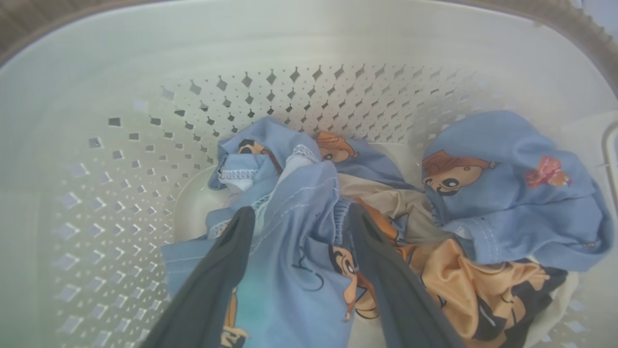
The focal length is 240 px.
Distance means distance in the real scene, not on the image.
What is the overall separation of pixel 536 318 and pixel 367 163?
158 millimetres

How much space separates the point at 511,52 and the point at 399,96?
0.204 ft

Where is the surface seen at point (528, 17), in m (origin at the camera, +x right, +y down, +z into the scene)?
(0.104, -0.080, 0.106)

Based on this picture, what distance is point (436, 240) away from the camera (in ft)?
0.576

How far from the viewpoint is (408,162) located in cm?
21.7

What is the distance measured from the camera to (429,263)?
174 millimetres

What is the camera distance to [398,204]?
19.5cm

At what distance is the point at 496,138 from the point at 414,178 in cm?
7.9

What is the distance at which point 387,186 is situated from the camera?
20.6cm

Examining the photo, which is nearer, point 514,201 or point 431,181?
point 514,201

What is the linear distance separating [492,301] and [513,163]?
0.088 m

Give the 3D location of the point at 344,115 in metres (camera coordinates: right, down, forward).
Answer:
(0.025, -0.052, 0.174)

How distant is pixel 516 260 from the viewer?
0.447 ft

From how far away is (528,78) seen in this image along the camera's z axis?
135 mm

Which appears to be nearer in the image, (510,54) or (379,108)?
(510,54)

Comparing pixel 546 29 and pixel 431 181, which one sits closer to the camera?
pixel 546 29

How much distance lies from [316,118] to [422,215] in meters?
0.112

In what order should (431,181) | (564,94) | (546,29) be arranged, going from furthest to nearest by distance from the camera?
(431,181)
(564,94)
(546,29)

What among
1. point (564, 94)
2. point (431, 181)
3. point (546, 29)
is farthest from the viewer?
point (431, 181)

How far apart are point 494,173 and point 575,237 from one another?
0.051m

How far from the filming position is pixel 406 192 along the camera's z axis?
0.658 feet

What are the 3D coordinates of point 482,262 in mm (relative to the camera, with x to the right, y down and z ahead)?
(104, 46, 141)

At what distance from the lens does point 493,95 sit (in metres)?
0.151
